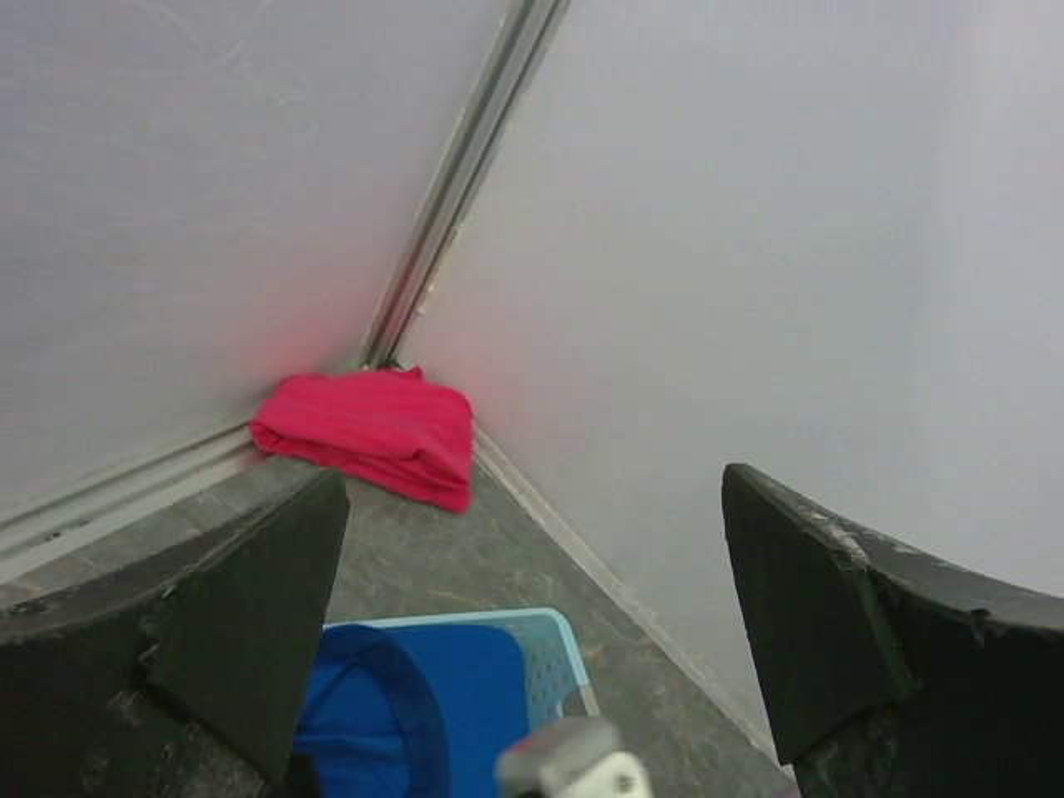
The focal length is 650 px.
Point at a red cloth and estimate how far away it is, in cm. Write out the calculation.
Pixel: (393, 431)
Edge pixels: (277, 388), (472, 452)
Size in the image = sqrt((472 - 277)**2 + (452 - 388)**2) = 205 px
Actual size ~ 20.6 cm
Depth = focal length * actual size / size in the image = 650 * 20.6 / 205 = 65.3 cm
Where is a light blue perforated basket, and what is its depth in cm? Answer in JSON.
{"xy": [556, 674], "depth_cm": 50.8}
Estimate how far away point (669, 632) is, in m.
0.664
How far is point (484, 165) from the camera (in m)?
0.626
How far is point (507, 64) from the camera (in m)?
0.555
